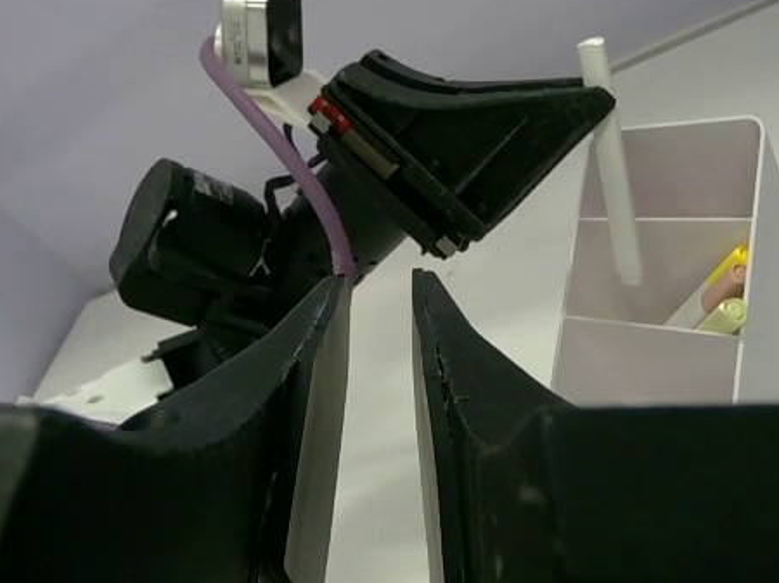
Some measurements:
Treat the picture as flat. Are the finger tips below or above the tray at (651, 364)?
In the picture, the finger tips are above the tray at (651, 364).
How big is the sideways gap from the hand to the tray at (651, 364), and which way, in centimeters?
Approximately 13.2 centimeters right.
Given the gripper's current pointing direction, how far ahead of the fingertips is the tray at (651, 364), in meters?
Roughly 0.078 meters ahead of the tips.
